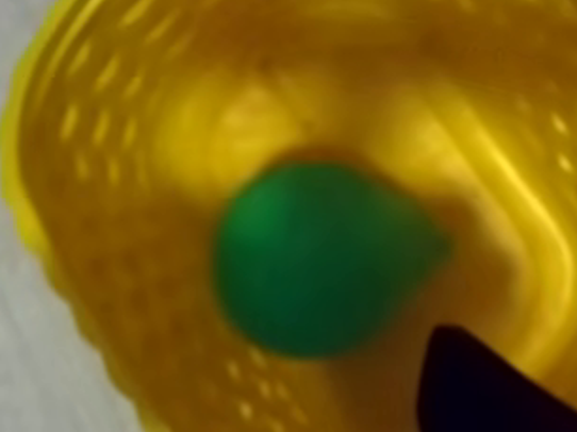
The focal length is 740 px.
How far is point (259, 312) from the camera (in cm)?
27.7
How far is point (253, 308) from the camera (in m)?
0.278
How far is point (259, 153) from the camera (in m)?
0.297
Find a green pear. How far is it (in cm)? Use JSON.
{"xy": [315, 255], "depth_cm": 28.4}
